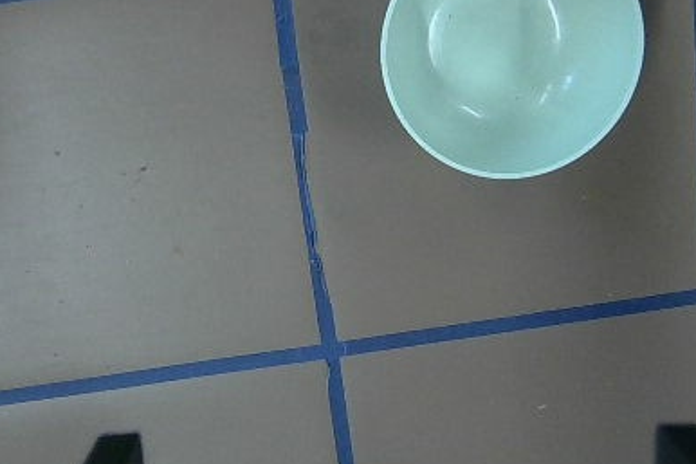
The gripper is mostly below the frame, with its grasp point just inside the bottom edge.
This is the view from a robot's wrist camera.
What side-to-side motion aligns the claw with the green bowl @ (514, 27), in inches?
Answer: right 3.6
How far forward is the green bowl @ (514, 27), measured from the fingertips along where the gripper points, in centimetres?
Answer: 33.2
